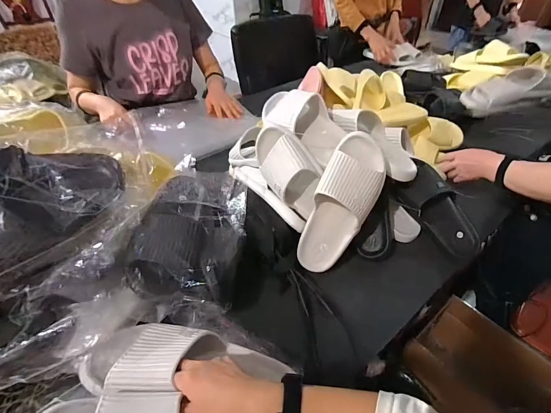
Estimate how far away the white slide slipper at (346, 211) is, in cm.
57.9
